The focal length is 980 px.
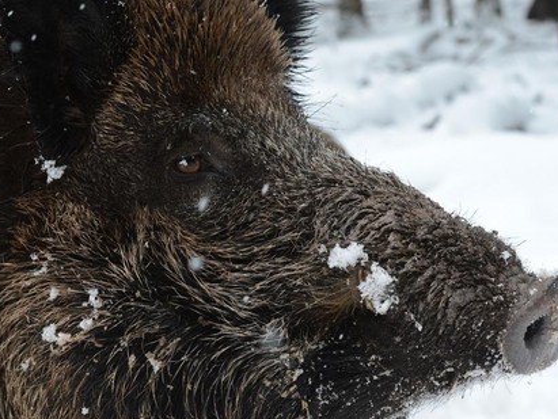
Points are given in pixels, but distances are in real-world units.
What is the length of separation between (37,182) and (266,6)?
3.90 feet

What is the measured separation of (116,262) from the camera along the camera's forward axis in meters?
2.74

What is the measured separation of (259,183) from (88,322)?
1.99ft

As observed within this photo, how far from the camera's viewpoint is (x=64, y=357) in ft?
8.87

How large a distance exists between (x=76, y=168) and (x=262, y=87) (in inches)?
24.0

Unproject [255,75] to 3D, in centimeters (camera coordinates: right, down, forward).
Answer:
(-7, -41, 298)

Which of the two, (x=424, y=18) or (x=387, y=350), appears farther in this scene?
(x=424, y=18)

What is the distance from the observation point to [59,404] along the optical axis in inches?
107

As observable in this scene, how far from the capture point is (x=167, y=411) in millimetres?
2702

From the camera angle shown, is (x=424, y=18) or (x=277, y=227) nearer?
(x=277, y=227)

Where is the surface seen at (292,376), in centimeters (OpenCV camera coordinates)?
(4, 44, 261)

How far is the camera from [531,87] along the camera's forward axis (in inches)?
675

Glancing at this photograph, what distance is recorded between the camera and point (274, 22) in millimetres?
3304

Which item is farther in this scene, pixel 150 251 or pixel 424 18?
pixel 424 18

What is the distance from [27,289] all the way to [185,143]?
23.6 inches

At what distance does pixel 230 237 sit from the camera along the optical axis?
9.03 ft

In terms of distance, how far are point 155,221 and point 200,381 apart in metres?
0.46

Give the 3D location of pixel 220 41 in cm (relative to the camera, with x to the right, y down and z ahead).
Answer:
(-18, -51, 294)

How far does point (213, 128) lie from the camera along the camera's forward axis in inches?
110

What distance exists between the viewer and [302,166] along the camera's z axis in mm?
2794

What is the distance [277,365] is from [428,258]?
518 millimetres
